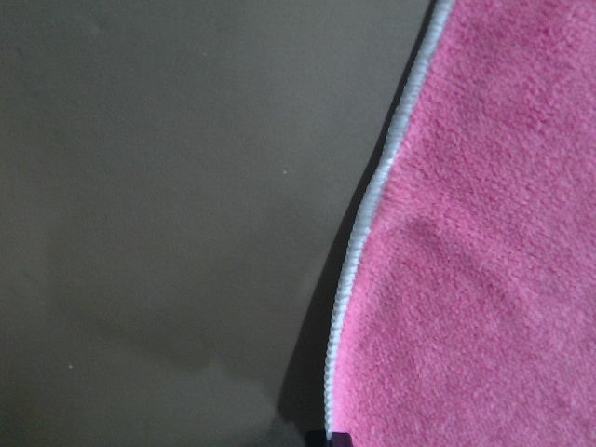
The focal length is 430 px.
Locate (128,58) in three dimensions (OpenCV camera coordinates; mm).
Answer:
(-63, -62, 159)

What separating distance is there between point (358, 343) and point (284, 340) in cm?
2.9

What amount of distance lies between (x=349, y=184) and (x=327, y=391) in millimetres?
80

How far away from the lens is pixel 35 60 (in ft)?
0.514

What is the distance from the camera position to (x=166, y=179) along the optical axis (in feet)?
0.536

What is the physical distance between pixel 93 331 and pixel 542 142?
0.188 metres

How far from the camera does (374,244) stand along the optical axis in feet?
0.551

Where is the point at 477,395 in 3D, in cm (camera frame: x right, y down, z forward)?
(7.2, 6.8, 17.4)

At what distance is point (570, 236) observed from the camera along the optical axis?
172 mm

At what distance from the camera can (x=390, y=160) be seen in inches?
6.56

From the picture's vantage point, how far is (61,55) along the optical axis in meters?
0.157

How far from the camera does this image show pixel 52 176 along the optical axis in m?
0.160

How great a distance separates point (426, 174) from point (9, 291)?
164mm

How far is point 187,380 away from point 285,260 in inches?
2.40

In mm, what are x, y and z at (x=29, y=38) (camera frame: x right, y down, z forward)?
(-98, -68, 156)

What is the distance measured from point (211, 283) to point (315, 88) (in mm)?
84

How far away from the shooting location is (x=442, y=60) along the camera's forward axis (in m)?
0.165

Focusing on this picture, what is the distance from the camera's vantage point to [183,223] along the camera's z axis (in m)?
0.165
